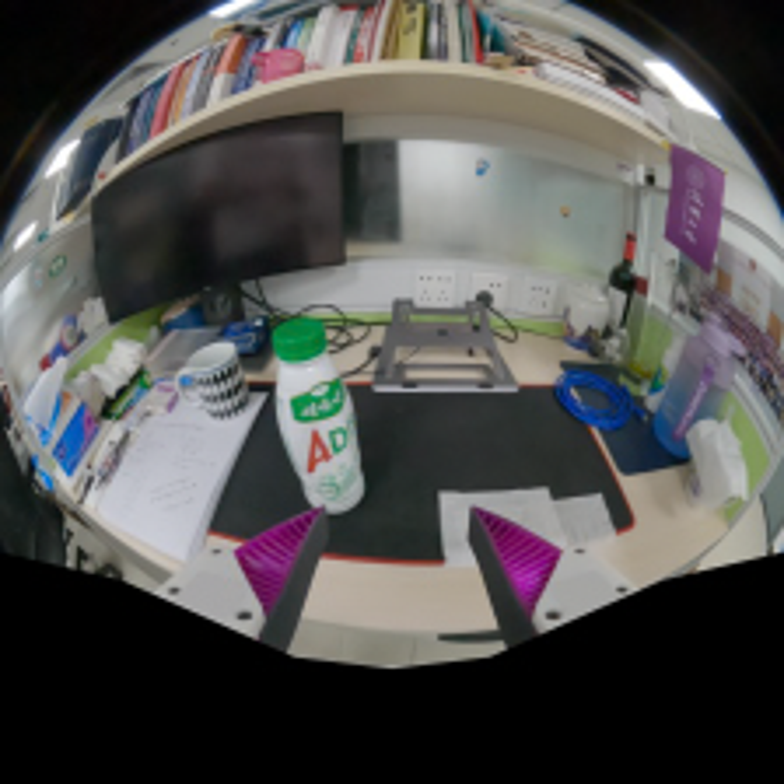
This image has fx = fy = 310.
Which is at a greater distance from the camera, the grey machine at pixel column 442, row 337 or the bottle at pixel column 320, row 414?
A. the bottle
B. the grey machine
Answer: B
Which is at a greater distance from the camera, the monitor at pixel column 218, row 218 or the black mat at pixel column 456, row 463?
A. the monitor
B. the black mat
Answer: A
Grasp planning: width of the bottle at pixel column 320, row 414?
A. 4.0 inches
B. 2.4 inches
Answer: B
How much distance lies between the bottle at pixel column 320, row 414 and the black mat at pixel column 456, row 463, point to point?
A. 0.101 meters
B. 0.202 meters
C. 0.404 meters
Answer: B
